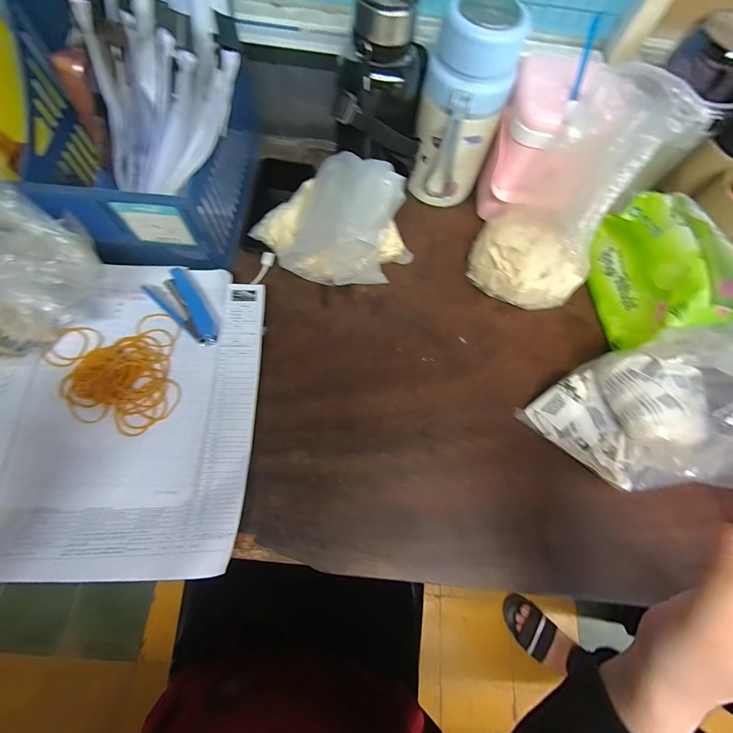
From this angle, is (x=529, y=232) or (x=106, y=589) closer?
(x=529, y=232)

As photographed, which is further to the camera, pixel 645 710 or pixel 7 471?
pixel 7 471

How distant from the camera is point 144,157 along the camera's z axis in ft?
0.976

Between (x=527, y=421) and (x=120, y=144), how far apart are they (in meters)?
0.470

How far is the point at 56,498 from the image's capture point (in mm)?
297

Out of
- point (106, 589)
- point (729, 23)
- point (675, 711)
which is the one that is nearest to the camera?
point (675, 711)

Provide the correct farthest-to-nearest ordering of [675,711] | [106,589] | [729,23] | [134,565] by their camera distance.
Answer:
[106,589]
[729,23]
[134,565]
[675,711]

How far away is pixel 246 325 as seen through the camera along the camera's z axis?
1.247 ft

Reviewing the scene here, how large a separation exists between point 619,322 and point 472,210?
245mm

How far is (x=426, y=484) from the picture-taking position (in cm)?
35.5

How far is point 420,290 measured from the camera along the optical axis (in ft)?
1.443

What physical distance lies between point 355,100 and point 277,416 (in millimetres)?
342

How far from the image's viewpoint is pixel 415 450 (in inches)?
14.50

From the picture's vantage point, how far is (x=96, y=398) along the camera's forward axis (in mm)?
327

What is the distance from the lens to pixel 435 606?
3.039 feet

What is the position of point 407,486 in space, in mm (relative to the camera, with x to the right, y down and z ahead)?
(43, 125, 352)

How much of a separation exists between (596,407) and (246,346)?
38.4 centimetres

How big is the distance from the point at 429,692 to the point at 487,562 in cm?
83.1

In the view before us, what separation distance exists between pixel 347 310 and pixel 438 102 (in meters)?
0.248

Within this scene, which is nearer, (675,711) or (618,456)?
(675,711)

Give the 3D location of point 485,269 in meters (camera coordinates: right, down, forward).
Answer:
(0.149, -0.121, 0.422)

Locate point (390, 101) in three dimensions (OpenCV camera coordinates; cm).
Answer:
(2.7, -28.8, 36.7)

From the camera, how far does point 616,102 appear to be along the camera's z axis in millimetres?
310
